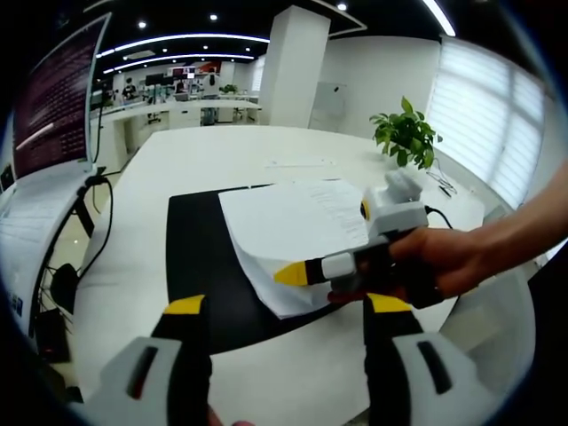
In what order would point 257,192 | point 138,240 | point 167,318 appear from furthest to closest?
point 257,192 → point 138,240 → point 167,318

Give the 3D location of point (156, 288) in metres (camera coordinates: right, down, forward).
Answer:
(-0.174, 0.102, 0.193)

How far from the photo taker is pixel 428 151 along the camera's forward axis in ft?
2.394

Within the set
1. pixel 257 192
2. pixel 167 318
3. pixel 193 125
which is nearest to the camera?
pixel 167 318

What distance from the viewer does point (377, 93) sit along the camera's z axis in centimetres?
221.7

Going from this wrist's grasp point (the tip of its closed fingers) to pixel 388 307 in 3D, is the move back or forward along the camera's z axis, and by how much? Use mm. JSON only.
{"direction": "back", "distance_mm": 26}

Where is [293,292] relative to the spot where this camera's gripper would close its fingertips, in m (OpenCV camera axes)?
(0.006, 0.045, 0.114)

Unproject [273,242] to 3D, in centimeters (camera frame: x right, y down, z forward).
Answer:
(-2.0, 4.8, 29.9)

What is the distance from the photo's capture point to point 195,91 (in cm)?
341.5

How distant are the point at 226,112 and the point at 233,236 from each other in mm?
5045

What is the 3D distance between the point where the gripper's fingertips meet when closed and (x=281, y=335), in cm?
10.9

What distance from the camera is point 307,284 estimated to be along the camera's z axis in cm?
18.9

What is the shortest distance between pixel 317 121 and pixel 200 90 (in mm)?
2844

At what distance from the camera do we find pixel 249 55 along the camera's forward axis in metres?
5.275

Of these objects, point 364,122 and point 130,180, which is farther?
point 364,122

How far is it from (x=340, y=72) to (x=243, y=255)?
3.748 m

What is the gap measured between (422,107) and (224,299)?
2.865 metres

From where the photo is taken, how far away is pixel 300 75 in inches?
92.15

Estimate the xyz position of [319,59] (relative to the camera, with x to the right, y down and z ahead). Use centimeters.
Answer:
(53.0, -247.7, 222.0)

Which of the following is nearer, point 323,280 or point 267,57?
point 323,280

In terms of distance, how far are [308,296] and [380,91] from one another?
3.109m

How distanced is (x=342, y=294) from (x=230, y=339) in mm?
137

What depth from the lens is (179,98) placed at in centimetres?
273.2

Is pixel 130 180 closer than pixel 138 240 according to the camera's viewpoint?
No

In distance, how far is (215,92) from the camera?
3505mm

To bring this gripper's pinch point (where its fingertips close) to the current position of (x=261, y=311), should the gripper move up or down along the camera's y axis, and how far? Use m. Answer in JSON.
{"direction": "down", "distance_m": 0.062}

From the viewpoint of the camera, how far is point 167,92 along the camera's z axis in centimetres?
361.2
